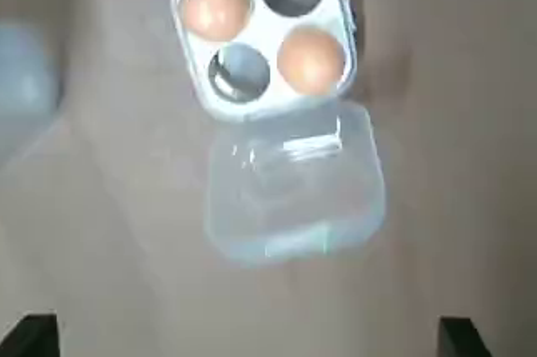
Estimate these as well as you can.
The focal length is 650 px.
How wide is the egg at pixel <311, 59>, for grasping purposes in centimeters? about 4.1 centimeters
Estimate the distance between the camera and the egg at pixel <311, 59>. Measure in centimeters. about 39.3 centimeters
